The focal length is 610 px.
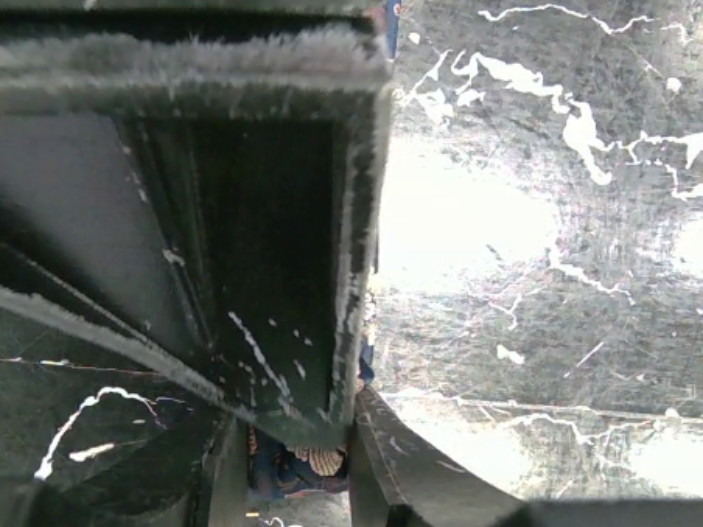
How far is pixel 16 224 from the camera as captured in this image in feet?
0.244

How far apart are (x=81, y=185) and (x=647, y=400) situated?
0.167 metres

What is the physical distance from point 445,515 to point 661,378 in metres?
0.139

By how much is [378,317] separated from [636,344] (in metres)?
0.076

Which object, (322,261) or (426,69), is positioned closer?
(322,261)

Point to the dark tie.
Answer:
[300,471]

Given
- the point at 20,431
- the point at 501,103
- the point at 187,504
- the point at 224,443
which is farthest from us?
the point at 501,103

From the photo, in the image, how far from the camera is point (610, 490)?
0.177 metres

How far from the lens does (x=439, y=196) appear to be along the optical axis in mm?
163

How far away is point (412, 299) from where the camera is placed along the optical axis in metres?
0.163

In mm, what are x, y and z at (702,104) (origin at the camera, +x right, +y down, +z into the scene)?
(97, -44, 177)

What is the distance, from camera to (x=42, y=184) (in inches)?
2.77

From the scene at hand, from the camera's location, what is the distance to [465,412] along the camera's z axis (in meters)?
0.167

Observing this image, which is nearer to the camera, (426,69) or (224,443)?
(224,443)

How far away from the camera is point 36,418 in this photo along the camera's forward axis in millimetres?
144

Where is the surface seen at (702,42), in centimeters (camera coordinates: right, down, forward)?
(9.5, -6.0, 17.6)

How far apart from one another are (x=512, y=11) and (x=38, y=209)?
135 millimetres

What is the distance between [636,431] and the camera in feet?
0.585
